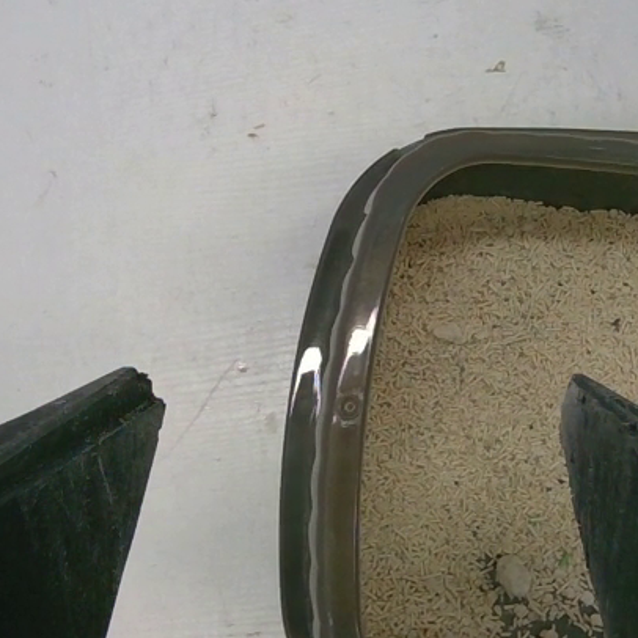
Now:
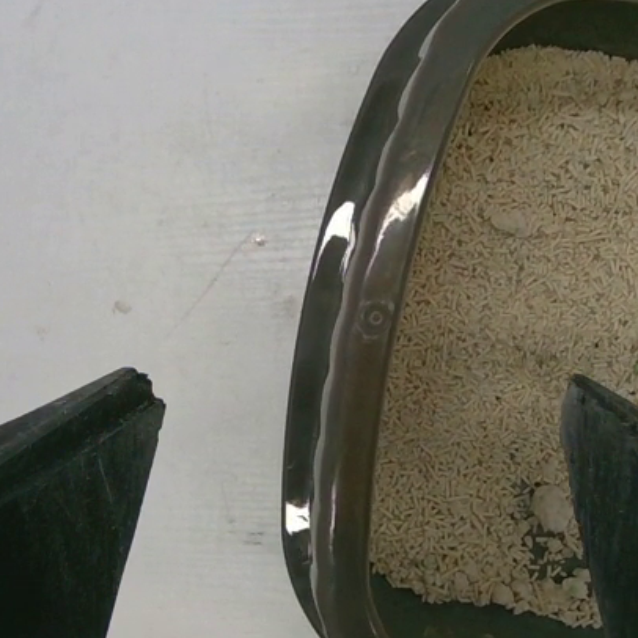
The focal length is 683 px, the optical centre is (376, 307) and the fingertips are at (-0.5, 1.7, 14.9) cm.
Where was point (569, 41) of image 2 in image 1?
[479, 190]
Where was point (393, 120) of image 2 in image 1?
[349, 260]
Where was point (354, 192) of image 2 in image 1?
[322, 318]
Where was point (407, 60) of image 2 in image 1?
[356, 215]
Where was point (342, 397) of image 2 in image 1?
[328, 475]
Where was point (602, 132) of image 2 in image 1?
[513, 256]
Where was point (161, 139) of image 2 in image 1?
[153, 290]
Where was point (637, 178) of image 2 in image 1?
[544, 289]
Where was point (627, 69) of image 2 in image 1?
[526, 208]
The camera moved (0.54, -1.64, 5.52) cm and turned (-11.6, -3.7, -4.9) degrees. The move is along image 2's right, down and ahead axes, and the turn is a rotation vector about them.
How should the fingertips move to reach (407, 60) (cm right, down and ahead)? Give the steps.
Same point in image 1: (356, 215)
Lens distortion: small
With the camera's turn undone = (356, 215) rotated by (11.6, 3.7, 4.9) degrees = (415, 69)
Parallax in y = 69 − 60 = 9 px, too small to triangulate
Depth by eye ≈ 18.7 cm
Right of the camera = (x − centre x) × depth / focal length = (407 − 376) × 18.7 / 683 = 0.8 cm
Down from the camera = (y − centre y) × depth / focal length = (60 − 307) × 18.7 / 683 = -6.8 cm
Offset = (right, down, depth) − fingertips = (0.8, -6.8, 18.7) − (-0.5, 1.7, 14.9) = (1.3, -8.5, 3.8) cm
If I closed now, would that point be between the fingertips? no
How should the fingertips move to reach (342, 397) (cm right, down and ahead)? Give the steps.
Same point in image 1: (328, 475)
Lens distortion: small
With the camera's turn undone = (328, 475) rotated by (11.6, 3.7, 4.9) degrees = (365, 331)
Parallax in y = 331 − 397 = -66 px
Pixels from centre = 331 − 307 = 24 px
Depth = (focal length × move down − pixels from centre × move ahead) / parallax = (683 × (-1.64) − 24 × 5.52) / (-66) = (-1120.12 − 132.48) / (-66) = -1252.6 / (-66) = 19.0 cm
Right of the camera = (x − centre x) × depth / focal length = (342 − 376) × 19.0 / 683 = -0.9 cm
Down from the camera = (y − centre y) × depth / focal length = (397 − 307) × 19.0 / 683 = 2.5 cm
Offset = (right, down, depth) − fingertips = (-0.9, 2.5, 19.0) − (-0.5, 1.7, 14.9) = (-0.4, 0.8, 4.1) cm
If I closed now, would that point be between the fingertips? no
